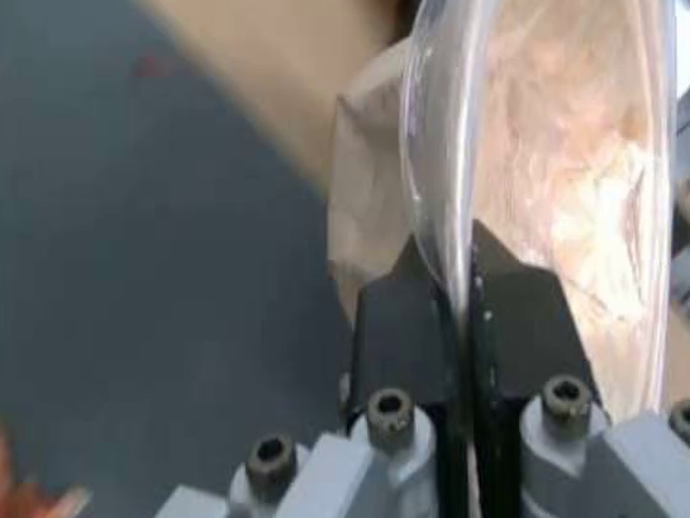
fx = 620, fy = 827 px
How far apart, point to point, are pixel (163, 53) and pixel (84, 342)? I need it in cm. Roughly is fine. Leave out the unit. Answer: 12
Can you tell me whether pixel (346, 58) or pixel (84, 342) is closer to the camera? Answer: pixel (84, 342)
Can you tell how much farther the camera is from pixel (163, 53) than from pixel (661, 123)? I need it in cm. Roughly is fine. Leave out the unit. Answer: 8
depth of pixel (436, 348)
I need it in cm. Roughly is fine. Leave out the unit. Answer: 11
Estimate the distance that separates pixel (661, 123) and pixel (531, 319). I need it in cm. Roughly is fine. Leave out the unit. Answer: 11
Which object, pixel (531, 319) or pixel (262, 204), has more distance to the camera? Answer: pixel (262, 204)
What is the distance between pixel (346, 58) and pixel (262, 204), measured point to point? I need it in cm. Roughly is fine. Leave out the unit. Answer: 13
